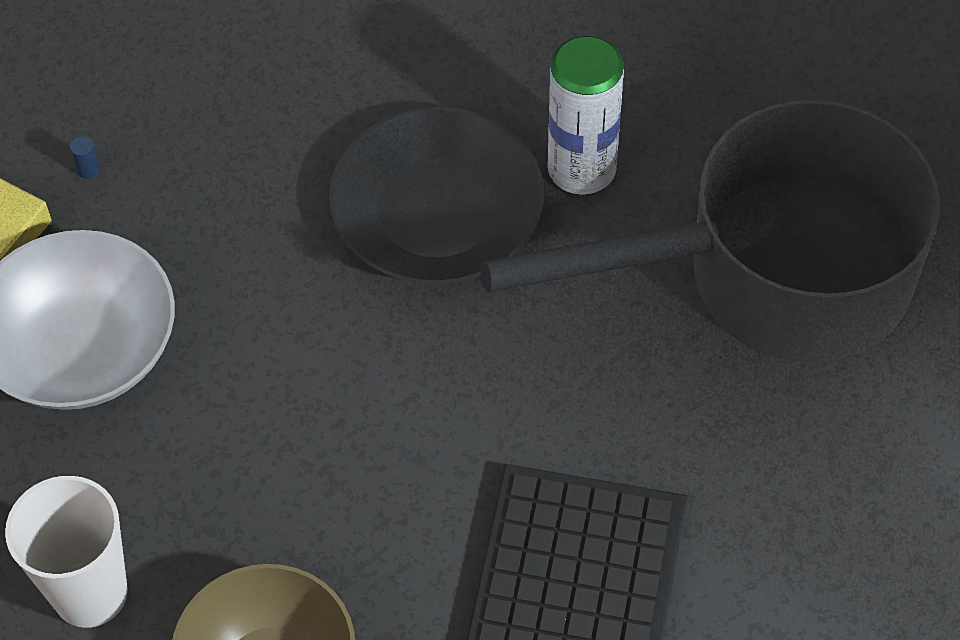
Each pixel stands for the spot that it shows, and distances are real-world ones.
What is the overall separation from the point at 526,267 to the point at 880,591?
32.8 centimetres

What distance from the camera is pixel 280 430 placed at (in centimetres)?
150.3

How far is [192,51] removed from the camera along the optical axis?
5.524 ft

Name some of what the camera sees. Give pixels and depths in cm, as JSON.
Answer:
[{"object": "cup", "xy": [67, 543], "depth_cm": 142.3}, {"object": "bowl", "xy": [80, 318], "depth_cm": 154.9}]

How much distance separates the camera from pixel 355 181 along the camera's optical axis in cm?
159.8

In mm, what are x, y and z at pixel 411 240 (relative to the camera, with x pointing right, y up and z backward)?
(-52, 60, -1582)

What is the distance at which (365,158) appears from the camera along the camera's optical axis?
5.272ft

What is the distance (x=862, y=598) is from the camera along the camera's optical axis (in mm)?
1430

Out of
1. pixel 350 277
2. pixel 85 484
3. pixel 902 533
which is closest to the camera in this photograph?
pixel 85 484

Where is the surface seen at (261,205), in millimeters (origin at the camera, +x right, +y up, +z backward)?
(-168, 88, -1605)

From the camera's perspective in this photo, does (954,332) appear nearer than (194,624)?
No

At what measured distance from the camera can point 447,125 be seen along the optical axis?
5.319ft

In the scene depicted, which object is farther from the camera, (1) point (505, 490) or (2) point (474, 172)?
(2) point (474, 172)

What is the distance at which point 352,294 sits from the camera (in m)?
1.562

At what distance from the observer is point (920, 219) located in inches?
60.25

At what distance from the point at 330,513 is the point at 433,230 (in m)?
0.245

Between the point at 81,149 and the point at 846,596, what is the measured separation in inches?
26.00

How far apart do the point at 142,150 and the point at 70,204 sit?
0.236 ft
